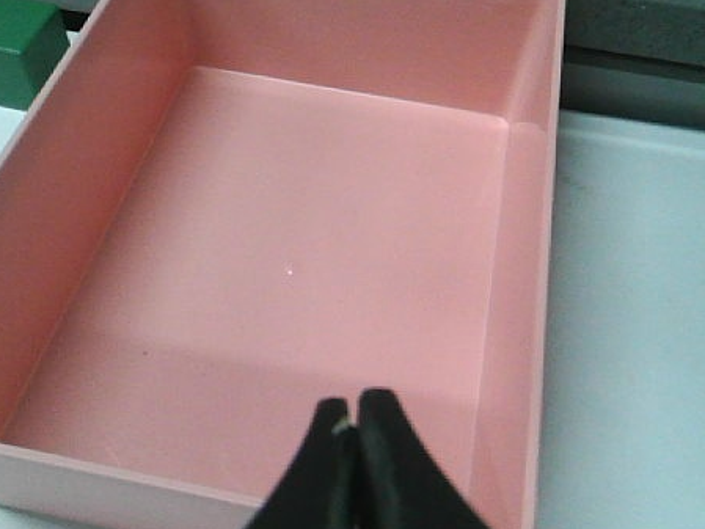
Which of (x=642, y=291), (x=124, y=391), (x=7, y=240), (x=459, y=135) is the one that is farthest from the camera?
(x=459, y=135)

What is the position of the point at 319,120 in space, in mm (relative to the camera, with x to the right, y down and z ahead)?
(-21, -93, 495)

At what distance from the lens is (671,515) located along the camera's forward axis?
361 mm

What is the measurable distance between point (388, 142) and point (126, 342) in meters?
0.203

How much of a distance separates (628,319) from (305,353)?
17.7 cm

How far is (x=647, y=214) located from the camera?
466mm

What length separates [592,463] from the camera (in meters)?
0.374

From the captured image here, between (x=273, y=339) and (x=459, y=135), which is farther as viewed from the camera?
(x=459, y=135)

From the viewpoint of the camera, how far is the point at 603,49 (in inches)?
18.24

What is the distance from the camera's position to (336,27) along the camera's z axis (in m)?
0.473

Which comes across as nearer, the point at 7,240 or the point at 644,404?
the point at 7,240

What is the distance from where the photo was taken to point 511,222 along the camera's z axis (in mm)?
411

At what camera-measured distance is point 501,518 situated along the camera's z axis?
0.922 ft

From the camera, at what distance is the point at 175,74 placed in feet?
1.618

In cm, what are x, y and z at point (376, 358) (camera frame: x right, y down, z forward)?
(1.2, 4.8, 39.7)

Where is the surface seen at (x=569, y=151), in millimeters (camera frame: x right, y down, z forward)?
(139, -72, 494)

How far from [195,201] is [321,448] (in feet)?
1.215

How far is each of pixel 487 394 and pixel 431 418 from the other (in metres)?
0.031

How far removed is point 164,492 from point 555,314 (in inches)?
9.51

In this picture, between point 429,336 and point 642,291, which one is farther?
point 642,291

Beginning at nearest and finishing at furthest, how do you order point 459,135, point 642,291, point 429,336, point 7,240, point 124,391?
1. point 7,240
2. point 124,391
3. point 429,336
4. point 642,291
5. point 459,135

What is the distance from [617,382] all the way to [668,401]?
0.025 m

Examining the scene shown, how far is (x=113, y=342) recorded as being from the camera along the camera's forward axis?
1.293 feet
